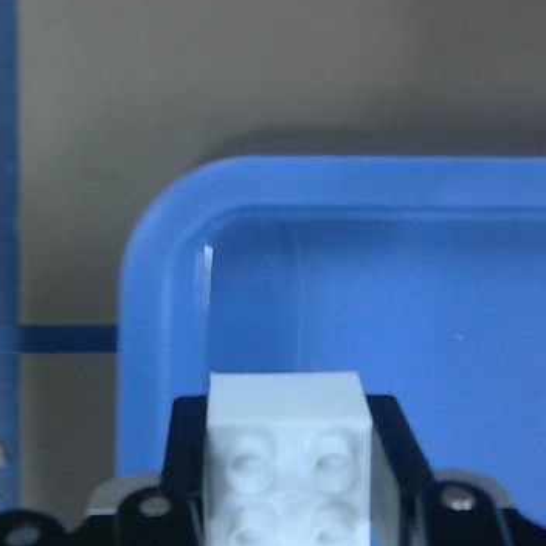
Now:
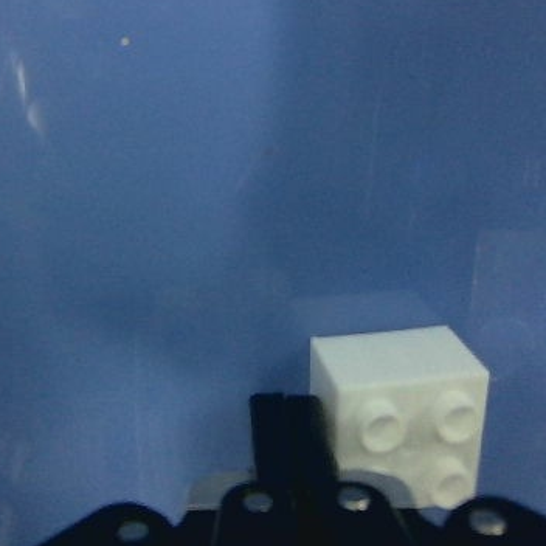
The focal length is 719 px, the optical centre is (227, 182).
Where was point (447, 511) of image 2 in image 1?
on the gripper
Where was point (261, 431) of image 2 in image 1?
on the gripper
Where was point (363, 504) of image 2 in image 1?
on the gripper
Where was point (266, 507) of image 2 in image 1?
on the gripper
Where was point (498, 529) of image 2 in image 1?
on the gripper
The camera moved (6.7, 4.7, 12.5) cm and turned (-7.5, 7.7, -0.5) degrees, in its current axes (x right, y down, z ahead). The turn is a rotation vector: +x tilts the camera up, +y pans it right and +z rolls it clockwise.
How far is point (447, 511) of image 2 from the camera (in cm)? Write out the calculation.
In image 1: it moves with the camera, so can't triangulate
Depth ≈ 15.3 cm
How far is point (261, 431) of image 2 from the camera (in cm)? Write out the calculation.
In image 1: it moves with the camera, so can't triangulate
Depth ≈ 13.9 cm
